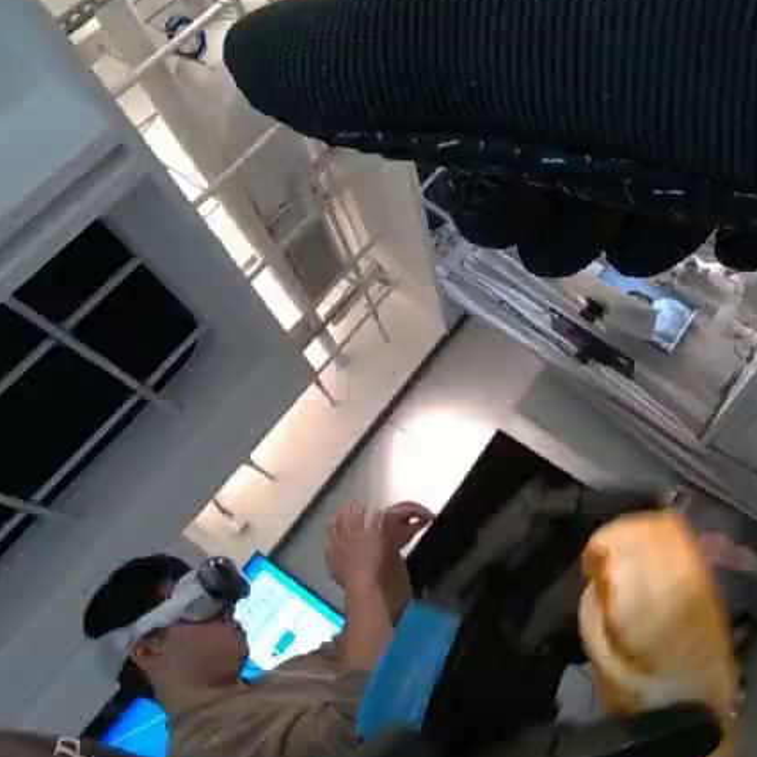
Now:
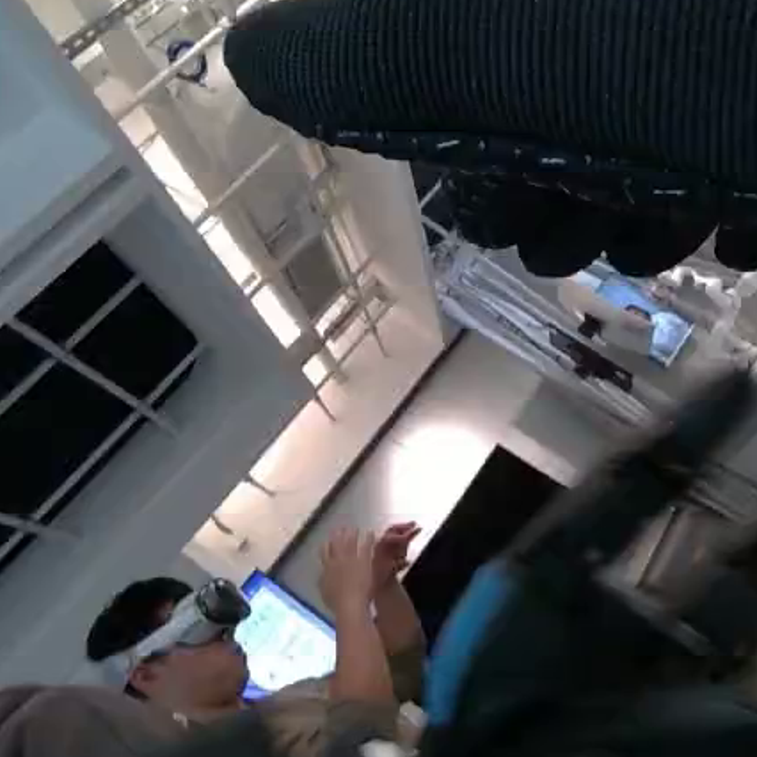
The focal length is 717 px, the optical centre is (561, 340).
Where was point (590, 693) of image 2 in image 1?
moved
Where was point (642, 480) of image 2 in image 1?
moved
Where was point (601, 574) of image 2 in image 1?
moved
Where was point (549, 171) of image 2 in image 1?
on the gripper
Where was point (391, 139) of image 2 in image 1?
on the gripper
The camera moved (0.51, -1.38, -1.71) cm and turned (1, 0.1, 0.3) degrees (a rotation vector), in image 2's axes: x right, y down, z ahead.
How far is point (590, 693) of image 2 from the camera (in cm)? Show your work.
Same point in image 1: it moved, so can't triangulate
Depth ≈ 17.8 cm
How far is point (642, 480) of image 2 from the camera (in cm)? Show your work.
Same point in image 1: it moved, so can't triangulate
Depth ≈ 19.6 cm
